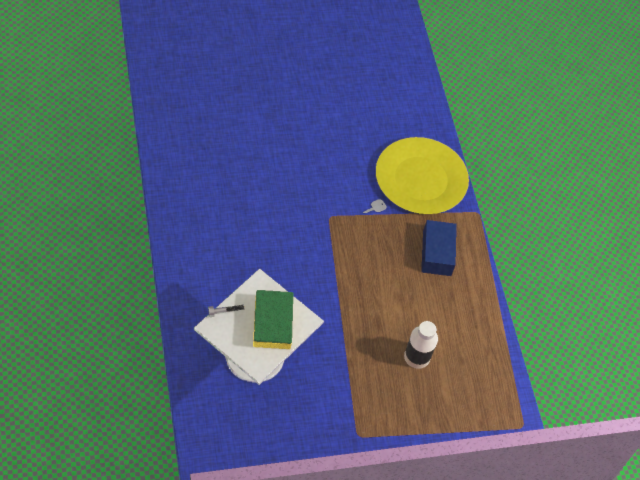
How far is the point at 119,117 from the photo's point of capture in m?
3.530

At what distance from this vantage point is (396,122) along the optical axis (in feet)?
8.301

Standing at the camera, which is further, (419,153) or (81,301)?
(81,301)

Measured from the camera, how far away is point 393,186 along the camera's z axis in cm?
243.0

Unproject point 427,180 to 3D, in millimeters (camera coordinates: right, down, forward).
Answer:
(213, -118, 2453)

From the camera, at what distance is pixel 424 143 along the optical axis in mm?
2491

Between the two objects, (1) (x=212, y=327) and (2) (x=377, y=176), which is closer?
(1) (x=212, y=327)

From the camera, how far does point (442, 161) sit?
2.478 m

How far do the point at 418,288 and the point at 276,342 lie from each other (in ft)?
1.217

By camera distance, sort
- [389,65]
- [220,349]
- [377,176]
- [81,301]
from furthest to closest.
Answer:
1. [81,301]
2. [389,65]
3. [377,176]
4. [220,349]

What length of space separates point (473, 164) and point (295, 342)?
1607 millimetres

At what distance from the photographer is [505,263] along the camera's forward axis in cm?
340.3

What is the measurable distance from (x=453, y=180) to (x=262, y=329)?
59.0cm

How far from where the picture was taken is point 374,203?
241.0cm

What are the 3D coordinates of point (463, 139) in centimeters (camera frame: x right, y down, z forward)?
(42.0, -29.4, 362.3)

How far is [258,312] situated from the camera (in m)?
2.088

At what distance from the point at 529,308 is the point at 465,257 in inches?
40.03
